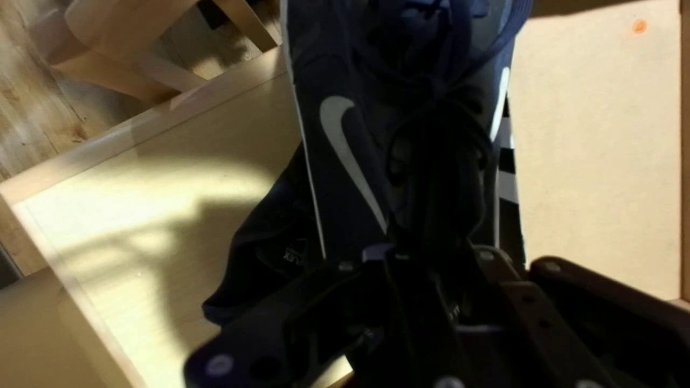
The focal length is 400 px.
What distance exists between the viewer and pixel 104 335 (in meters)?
0.407

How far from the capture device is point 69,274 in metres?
0.390

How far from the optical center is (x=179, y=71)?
1.240 ft

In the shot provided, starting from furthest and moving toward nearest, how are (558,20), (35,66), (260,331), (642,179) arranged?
(35,66) → (642,179) → (558,20) → (260,331)

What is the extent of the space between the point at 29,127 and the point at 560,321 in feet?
5.323

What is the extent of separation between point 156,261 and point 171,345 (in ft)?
0.303

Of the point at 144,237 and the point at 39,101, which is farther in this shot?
the point at 39,101

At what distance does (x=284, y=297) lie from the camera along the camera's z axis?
10.5cm

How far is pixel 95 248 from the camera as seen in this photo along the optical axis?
385 millimetres

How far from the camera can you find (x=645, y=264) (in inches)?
16.54

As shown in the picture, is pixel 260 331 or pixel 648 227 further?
pixel 648 227

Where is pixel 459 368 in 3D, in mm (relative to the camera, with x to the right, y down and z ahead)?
(20, 32, 73)

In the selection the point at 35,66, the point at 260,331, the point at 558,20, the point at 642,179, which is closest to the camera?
the point at 260,331

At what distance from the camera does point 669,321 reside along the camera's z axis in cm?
9.5

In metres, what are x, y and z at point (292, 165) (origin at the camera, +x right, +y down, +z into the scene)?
(-0.044, -0.024, 0.317)

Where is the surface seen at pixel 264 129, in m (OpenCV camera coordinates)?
(-0.078, -0.062, 0.368)

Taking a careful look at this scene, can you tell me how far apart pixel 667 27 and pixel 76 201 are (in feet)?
1.888

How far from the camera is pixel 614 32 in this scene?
365 mm

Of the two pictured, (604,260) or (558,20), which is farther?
(604,260)

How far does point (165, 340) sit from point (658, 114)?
21.31 inches

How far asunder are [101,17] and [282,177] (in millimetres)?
159

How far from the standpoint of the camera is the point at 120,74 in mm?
308

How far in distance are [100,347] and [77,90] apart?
1.138 m
